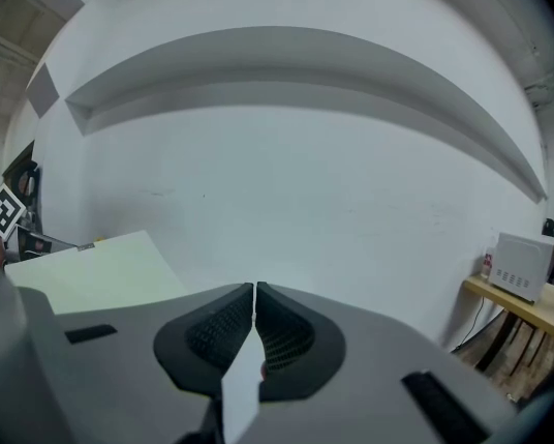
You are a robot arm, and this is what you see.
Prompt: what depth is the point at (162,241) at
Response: 17.3 inches

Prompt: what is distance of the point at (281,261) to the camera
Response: 18.2 inches

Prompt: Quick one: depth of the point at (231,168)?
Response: 16.6 inches

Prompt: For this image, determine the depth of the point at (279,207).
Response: 17.4 inches

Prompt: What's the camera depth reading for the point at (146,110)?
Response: 14.8 inches

